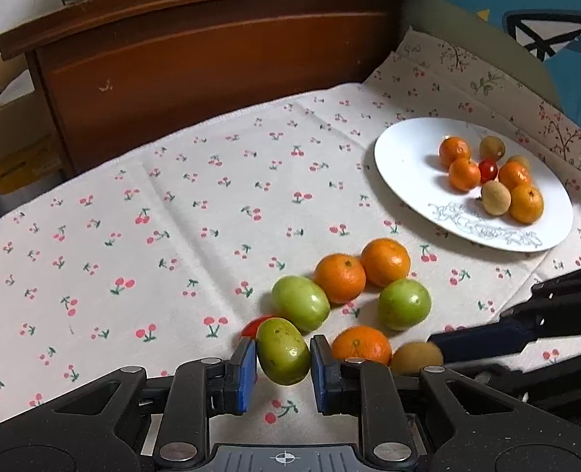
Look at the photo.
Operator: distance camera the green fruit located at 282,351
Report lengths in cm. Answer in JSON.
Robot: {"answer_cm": 14.4}
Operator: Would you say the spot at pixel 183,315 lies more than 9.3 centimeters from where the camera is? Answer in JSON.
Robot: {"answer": true}
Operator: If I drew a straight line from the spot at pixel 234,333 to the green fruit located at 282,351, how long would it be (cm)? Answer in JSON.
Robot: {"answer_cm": 6.7}
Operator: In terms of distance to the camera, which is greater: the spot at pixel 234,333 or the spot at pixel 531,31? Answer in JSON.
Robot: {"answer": "spot at pixel 531,31"}
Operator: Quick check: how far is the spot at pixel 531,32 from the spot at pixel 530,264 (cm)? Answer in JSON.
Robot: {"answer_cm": 24.7}
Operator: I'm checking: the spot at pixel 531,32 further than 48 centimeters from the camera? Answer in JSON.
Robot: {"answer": false}
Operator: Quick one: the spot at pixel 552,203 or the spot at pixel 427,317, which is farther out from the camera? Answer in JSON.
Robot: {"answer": "spot at pixel 552,203"}
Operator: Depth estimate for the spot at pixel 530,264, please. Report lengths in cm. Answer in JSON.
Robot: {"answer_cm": 24.2}
